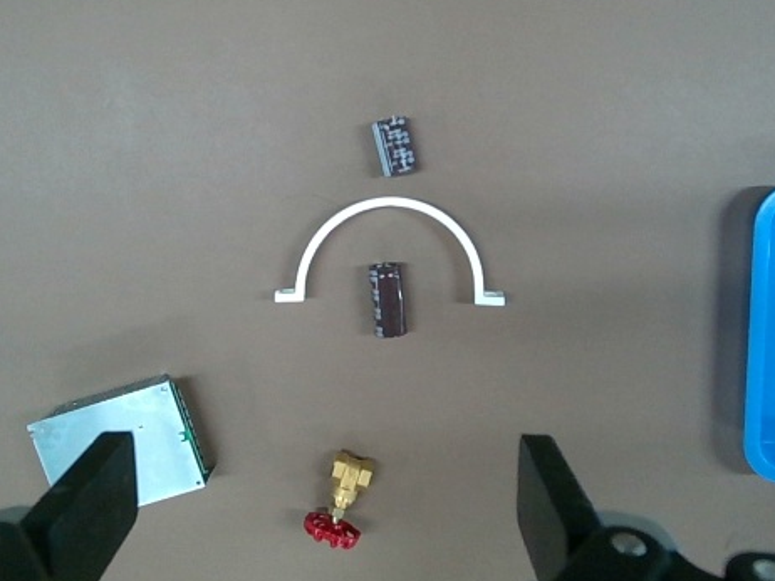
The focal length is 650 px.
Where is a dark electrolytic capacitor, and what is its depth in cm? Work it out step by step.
Pixel: (386, 276)
Edges: (384, 262), (391, 336)
Size in the image = √((391 - 384)² + (336 - 262)²) = 74 px
Real size ≈ 6.3 cm
Distance from the camera = focal length × real size / size in the image = 650 × 6.3 / 74 = 55.3 cm
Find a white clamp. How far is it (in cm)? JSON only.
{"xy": [286, 296], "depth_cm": 55.8}
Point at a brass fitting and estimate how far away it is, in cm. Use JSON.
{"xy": [353, 472], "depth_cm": 57.4}
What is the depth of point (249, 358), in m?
0.588
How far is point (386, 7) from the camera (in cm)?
56.3
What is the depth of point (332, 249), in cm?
58.1
